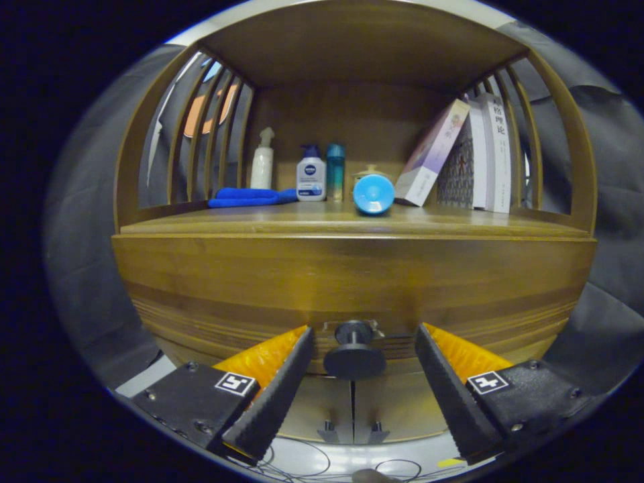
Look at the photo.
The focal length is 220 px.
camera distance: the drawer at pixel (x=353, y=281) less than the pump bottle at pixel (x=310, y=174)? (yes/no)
Yes

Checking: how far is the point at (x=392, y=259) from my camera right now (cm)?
11.9 centimetres

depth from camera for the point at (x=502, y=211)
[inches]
10.3 inches

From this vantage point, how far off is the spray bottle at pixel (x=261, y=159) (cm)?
47.9 centimetres

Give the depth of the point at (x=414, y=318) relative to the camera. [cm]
13.0 centimetres

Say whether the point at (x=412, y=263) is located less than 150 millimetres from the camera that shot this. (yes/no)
Yes

